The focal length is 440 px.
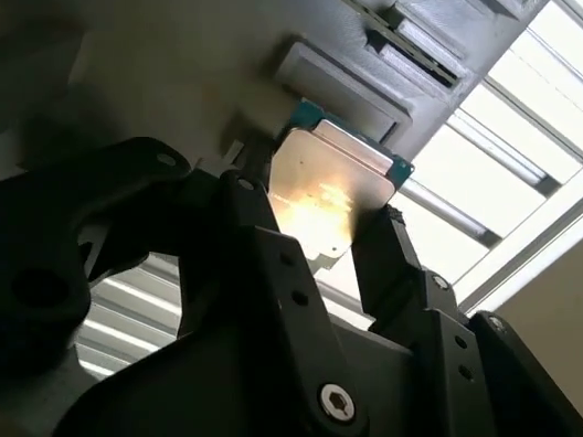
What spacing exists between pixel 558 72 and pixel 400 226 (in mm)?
111

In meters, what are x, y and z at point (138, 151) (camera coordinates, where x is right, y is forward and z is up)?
(-0.036, 0.103, 0.016)

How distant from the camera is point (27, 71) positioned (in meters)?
0.140

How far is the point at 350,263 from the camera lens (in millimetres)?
243

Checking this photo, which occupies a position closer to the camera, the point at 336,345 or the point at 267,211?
the point at 336,345

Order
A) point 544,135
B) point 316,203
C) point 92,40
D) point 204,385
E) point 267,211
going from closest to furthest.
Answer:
point 204,385
point 267,211
point 316,203
point 92,40
point 544,135

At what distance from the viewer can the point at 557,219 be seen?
22.5cm

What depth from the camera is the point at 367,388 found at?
0.077 metres

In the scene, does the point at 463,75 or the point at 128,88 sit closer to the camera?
the point at 463,75

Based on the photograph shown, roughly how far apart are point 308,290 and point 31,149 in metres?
0.176

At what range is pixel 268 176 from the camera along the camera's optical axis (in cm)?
13.8

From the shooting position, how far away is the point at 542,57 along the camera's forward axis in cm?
18.0

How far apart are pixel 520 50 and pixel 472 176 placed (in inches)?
2.41

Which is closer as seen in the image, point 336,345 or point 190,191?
point 336,345

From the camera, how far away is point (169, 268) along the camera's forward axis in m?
0.248

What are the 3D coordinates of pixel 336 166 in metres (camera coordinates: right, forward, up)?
(0.014, 0.139, 0.017)

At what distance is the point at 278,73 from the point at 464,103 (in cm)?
8.6

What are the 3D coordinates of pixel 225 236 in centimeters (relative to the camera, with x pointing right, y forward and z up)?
(-1.4, 9.6, -0.4)

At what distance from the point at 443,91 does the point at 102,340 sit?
9.73 inches

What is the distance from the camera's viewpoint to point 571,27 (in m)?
0.173

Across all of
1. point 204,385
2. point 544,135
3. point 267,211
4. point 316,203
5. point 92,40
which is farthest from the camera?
point 544,135

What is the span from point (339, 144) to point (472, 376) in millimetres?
77

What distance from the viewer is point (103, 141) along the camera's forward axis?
0.198m
